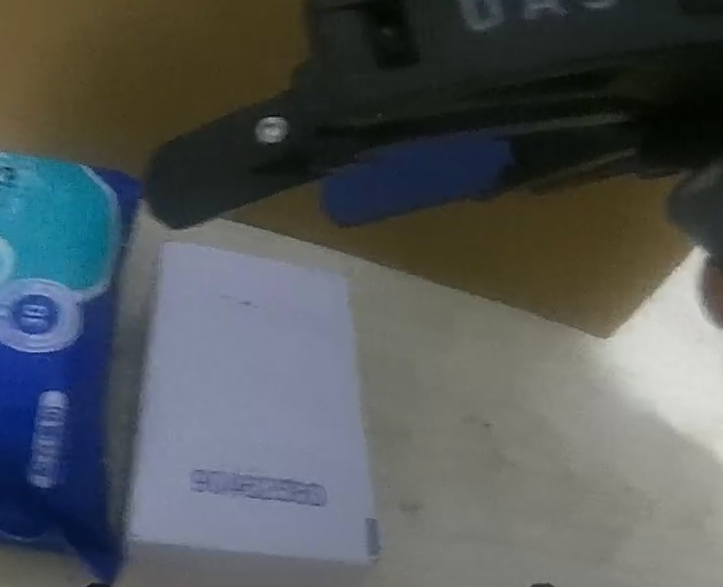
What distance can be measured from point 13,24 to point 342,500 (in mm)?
192

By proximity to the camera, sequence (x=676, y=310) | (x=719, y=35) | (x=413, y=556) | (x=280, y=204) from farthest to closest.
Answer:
(x=676, y=310) → (x=280, y=204) → (x=413, y=556) → (x=719, y=35)

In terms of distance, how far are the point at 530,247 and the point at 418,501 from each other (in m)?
0.110

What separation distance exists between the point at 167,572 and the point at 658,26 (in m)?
0.144

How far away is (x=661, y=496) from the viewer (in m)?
0.257

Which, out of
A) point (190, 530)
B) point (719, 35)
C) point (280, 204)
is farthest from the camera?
point (280, 204)

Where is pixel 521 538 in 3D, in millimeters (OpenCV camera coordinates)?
(52, 77, 220)

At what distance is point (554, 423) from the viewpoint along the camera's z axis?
0.259 metres

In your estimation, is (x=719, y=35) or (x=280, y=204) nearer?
(x=719, y=35)

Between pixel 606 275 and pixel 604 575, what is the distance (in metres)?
0.116

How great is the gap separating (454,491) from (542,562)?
0.038 metres

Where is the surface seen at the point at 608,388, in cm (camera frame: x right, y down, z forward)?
(10.2, 3.6, 28.5)

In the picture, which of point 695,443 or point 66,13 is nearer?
point 66,13

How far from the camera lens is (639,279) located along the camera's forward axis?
27.5 cm

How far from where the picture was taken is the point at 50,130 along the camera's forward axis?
25.0 centimetres

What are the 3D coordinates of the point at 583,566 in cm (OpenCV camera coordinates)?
(7.6, 8.8, 22.2)

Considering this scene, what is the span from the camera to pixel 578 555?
0.735 ft

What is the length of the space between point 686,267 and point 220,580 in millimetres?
322

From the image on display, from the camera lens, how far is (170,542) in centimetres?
13.9

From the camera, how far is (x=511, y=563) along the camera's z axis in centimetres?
21.2

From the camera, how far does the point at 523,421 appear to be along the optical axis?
10.01 inches

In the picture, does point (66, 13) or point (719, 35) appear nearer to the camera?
point (719, 35)

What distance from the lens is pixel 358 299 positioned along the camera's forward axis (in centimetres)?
26.2
